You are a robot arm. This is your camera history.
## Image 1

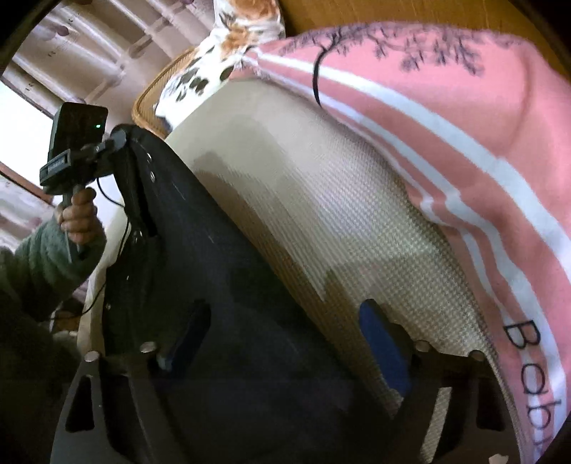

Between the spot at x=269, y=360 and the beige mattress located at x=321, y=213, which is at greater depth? Probably the beige mattress located at x=321, y=213.
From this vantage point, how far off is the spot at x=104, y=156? Somewhere near 15.5 cm.
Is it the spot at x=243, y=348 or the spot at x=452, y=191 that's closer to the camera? Going with the spot at x=452, y=191.
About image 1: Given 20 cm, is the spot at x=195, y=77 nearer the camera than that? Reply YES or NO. NO.
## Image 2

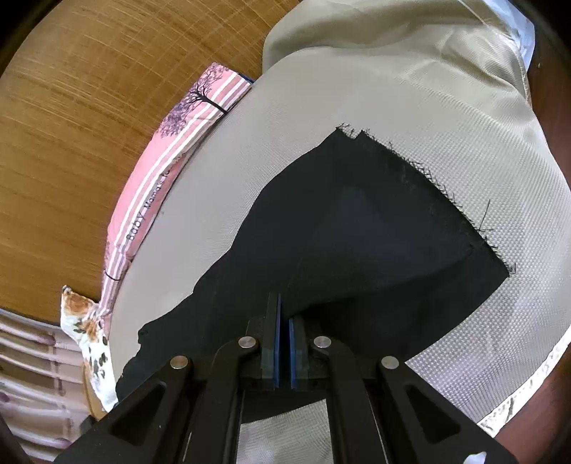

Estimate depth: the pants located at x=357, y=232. The depth is 16.7 cm.
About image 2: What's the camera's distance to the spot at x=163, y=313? It's roughly 35.2 cm from the lens.
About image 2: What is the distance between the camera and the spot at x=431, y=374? Looks like 11.1 cm.
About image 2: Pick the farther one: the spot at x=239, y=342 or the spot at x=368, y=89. The spot at x=368, y=89.
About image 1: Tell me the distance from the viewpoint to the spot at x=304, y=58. Roughly 13.0 cm from the viewpoint.
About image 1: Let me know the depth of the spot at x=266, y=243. Maybe 15.9 cm.
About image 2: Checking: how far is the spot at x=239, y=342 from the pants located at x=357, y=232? About 12.4 cm, straight-line.
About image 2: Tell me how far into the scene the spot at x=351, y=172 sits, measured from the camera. Around 19.4 cm.
